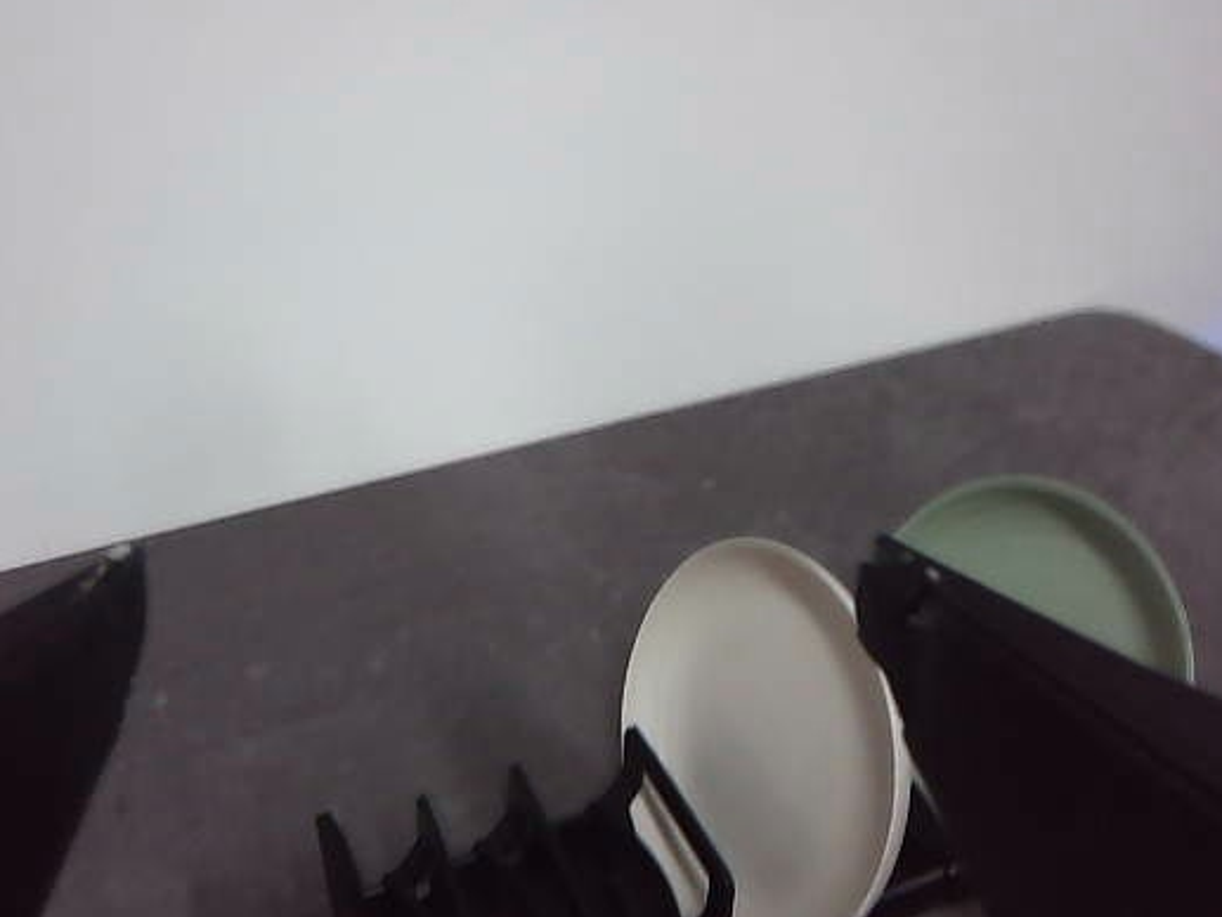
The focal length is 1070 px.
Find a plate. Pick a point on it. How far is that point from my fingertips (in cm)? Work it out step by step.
Where the fingertips would meet: at (506, 577), depth ≈ 13.3 cm
Plate: at (1034, 537), depth ≈ 60.2 cm
Ahead = object depth − fingertip depth = 60.2 − 13.3 = 46.9 cm
Right of the fingertips ≈ 29.4 cm
Down from the fingertips ≈ 7.2 cm
Distance = √(ahead² + right² + down²) = √(46.9² + 29.4² + 7.2²) = 55.8 cm
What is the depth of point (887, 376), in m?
1.047
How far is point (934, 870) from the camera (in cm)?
55.3
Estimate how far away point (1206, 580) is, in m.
0.762
